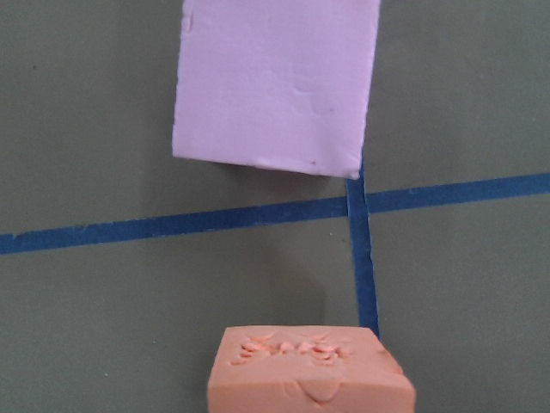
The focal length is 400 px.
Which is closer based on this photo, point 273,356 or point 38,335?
point 273,356

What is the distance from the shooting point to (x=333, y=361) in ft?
0.417

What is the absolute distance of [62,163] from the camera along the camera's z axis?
7.40 inches

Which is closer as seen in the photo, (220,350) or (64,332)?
(220,350)

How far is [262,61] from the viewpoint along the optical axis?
12.8 cm

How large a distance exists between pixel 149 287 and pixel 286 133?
0.110 meters

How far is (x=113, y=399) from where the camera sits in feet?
0.652

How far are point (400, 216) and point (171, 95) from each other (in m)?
0.122

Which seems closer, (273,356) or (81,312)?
(273,356)

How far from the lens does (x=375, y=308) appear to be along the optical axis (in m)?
0.196

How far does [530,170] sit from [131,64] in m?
0.194

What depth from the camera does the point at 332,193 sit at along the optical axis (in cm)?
19.0

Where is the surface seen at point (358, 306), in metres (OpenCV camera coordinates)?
(0.041, 0.048, 0.195)

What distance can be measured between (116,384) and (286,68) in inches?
6.72

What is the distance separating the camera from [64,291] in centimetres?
19.3

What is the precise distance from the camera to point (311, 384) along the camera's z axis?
0.114 meters

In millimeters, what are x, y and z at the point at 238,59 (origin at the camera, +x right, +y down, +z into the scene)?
(-12, -48, 128)

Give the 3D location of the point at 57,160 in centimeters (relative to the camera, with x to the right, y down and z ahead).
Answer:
(-10.3, -2.3, 18.8)

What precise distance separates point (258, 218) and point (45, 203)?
3.98 inches

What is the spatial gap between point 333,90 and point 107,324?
15.3 cm

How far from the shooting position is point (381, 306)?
0.196 m
